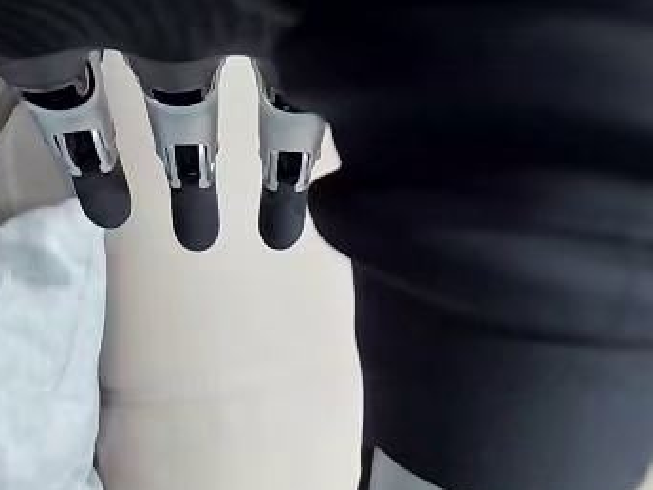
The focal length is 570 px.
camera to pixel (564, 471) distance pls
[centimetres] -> Somewhere near 6.6 cm.
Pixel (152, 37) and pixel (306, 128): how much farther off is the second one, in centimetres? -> 5.2 cm farther.
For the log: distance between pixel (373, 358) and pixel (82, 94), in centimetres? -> Estimated: 9.5 cm.
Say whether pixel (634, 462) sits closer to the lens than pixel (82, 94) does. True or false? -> true
